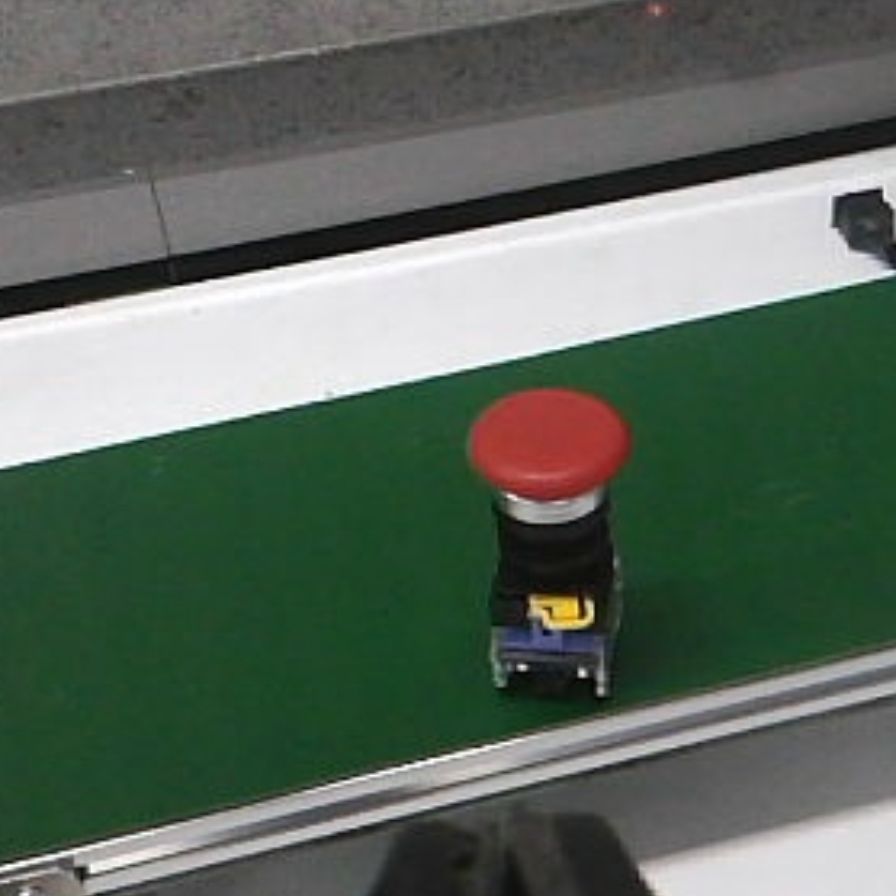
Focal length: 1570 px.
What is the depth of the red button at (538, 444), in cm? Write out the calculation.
Physical span ≈ 3.6 cm
Edges: (470, 444), (631, 444)
Apparent span = 631 − 470 = 161 px
Depth = focal length × physical span ÷ apparent span = 1570 × 3.6 ÷ 161 = 35.1 cm
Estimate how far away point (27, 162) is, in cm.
61.2
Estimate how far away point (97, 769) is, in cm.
40.5
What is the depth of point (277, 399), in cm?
61.1
